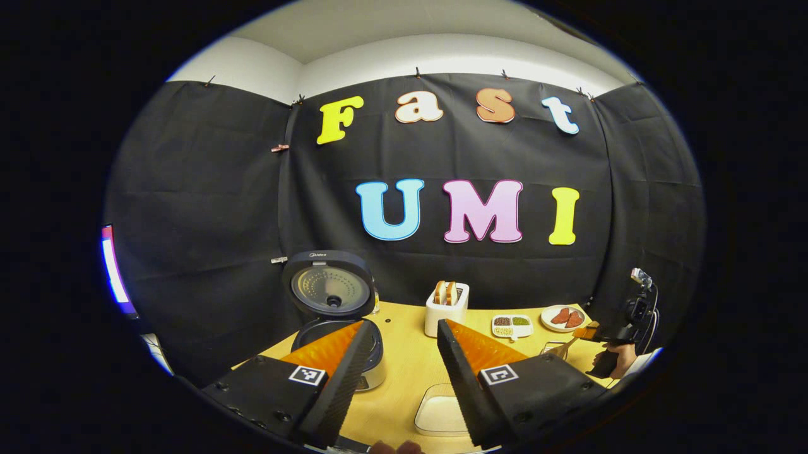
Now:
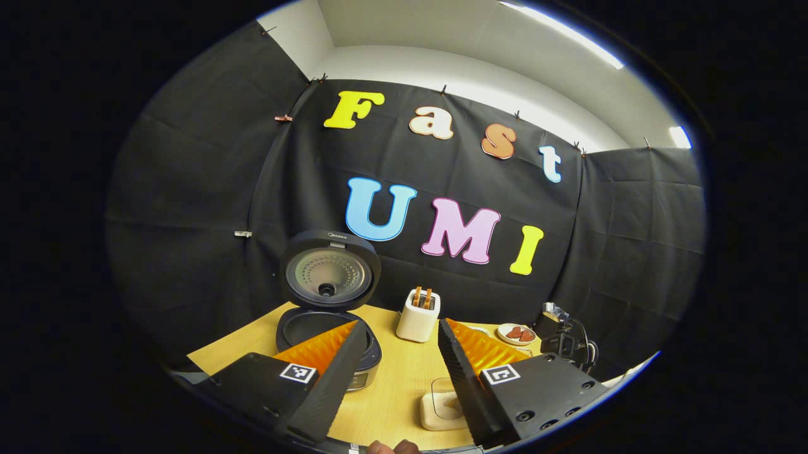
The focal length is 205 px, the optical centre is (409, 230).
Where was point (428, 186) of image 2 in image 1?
[435, 172]
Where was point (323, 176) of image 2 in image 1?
[333, 190]
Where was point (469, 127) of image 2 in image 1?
[457, 100]
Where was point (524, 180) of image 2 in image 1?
[538, 138]
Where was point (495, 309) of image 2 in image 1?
[540, 290]
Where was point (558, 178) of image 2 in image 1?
[575, 128]
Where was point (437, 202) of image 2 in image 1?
[448, 186]
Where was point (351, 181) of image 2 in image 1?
[358, 189]
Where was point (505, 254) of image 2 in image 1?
[540, 225]
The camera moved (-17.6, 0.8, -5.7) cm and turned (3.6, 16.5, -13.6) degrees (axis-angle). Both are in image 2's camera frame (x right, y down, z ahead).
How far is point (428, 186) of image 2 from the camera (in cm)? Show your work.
Same point in image 1: (435, 172)
Lens distortion: too large to triangulate
Estimated depth ≈ 96.0 cm
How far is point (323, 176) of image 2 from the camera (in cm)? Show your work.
Same point in image 1: (333, 190)
Lens distortion: too large to triangulate
Estimated depth ≈ 93.8 cm
